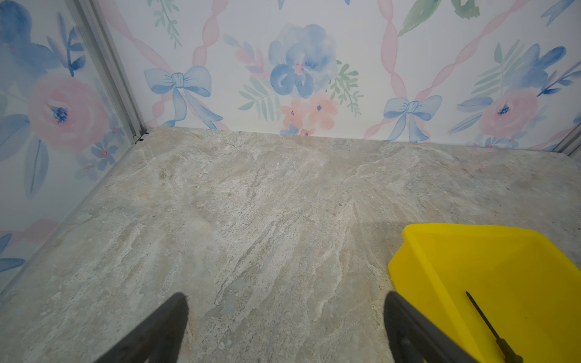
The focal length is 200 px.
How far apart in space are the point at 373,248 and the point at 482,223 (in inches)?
9.01

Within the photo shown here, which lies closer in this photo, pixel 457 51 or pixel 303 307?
pixel 303 307

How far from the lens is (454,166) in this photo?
19.02 inches

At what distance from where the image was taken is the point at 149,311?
0.225m

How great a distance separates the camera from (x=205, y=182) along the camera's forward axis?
1.224ft

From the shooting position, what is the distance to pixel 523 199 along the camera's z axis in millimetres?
418

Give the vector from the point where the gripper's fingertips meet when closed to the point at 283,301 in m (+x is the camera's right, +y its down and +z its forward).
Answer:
(-0.003, 0.079, 0.150)

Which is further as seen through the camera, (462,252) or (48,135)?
(48,135)

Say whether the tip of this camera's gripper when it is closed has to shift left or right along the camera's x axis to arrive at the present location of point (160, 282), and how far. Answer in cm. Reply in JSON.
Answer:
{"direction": "left", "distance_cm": 15.3}

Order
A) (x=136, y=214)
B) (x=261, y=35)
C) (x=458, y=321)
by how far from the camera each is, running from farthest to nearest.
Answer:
(x=261, y=35), (x=136, y=214), (x=458, y=321)

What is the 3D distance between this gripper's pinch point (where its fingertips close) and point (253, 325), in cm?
16.4

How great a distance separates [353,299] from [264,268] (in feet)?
0.384

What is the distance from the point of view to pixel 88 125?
384mm

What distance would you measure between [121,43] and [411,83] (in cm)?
62.9

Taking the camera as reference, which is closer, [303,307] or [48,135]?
[303,307]

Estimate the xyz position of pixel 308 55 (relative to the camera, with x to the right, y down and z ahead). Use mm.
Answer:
(47, -260, 435)

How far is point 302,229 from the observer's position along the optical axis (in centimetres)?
31.9

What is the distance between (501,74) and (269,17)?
550 millimetres

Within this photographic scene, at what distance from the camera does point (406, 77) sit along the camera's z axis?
1.551 feet

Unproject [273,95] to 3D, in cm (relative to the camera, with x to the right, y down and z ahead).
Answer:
(-3.2, -19.7, 47.9)

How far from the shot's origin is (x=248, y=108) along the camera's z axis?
1.626 feet

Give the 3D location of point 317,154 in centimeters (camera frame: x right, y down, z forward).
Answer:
(7.1, -6.7, 46.6)

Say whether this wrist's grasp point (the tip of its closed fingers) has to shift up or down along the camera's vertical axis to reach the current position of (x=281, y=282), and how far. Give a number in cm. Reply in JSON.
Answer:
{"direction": "down", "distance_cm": 6.5}

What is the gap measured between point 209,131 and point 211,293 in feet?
1.185

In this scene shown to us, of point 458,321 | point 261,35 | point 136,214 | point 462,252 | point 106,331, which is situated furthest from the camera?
point 261,35

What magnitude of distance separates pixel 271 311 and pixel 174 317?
17.8 cm

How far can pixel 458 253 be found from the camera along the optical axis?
0.884ft
